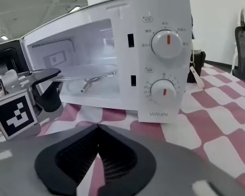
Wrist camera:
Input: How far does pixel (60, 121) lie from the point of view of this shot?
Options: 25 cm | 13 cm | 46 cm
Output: 25 cm
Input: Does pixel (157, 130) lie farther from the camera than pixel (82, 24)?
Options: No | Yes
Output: Yes
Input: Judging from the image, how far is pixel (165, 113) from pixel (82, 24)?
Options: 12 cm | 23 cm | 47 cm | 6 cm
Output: 23 cm
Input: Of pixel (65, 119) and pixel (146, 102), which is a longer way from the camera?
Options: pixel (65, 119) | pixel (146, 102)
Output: pixel (65, 119)
